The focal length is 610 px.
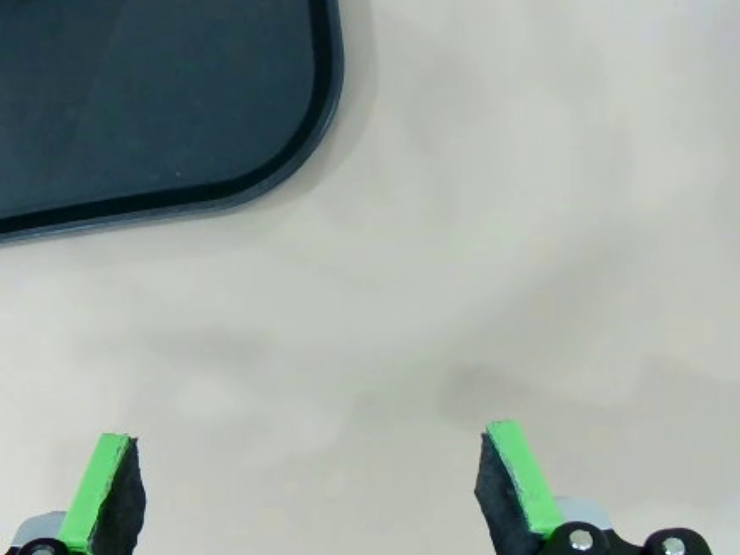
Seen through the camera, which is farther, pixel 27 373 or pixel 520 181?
pixel 27 373

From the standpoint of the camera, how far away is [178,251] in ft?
0.83

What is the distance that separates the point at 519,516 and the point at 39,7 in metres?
0.32

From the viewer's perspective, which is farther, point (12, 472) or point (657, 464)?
point (12, 472)

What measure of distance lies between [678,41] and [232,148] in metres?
0.20

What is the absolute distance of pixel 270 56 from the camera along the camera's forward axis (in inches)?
9.78

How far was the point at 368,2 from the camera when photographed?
0.25 m

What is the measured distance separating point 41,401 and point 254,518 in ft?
0.39

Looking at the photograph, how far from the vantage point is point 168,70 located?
0.833ft

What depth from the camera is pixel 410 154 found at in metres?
0.24

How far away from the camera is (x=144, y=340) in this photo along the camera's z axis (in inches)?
10.01

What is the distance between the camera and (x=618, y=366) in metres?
0.23

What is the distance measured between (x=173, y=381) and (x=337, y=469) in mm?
80

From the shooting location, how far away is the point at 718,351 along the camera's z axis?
224 mm

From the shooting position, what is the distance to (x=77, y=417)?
10.13 inches

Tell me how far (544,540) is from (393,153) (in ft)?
0.58

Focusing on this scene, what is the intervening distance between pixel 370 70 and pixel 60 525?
0.680 feet

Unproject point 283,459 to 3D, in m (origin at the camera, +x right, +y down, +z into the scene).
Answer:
(-0.035, 0.076, 0.245)

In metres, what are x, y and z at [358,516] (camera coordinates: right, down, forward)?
(-0.004, 0.099, 0.241)

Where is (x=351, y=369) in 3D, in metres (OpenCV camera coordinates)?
(-0.007, 0.037, 0.243)
